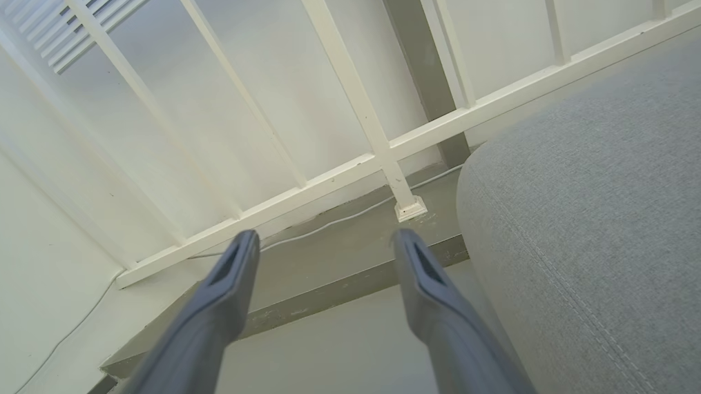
The photo places pixel (637,119) at a depth of 33 centimetres.
The actual distance between pixel (85,142) and pixel (320,107) is close to 59 centimetres.
The straight-line distance between pixel (423,288) and pixel (109,280) is 108 centimetres.
The depth of pixel (109,280) is 88 centimetres.
The nearer to the camera, of pixel (643,237) and pixel (423,288), is pixel (423,288).
